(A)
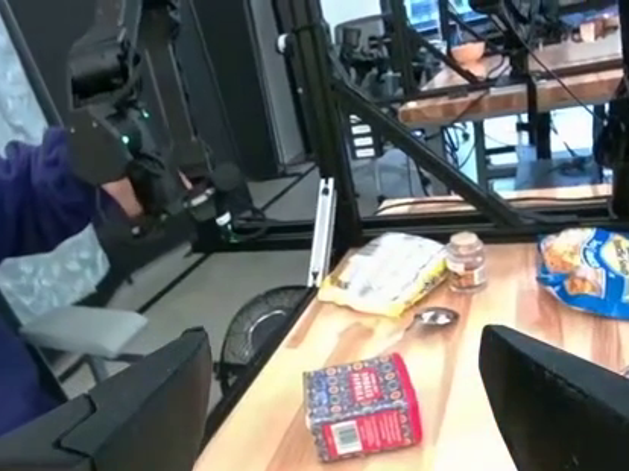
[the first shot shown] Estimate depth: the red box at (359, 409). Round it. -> 35 cm.
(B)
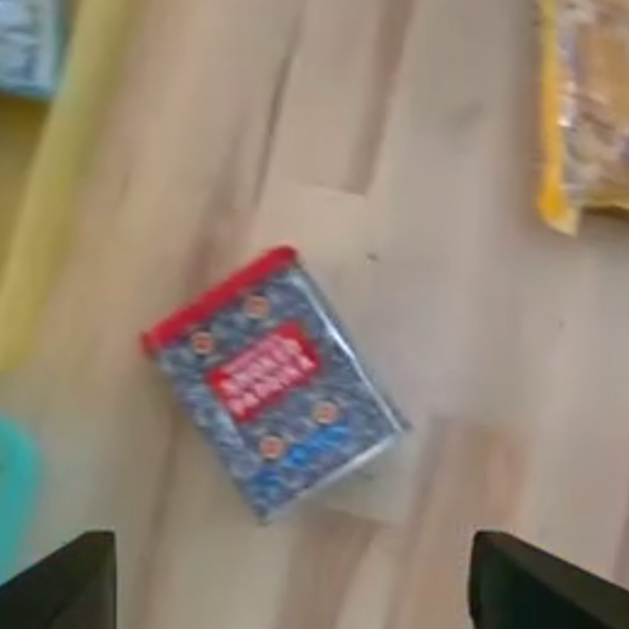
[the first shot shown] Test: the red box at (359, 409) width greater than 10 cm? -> Nope.
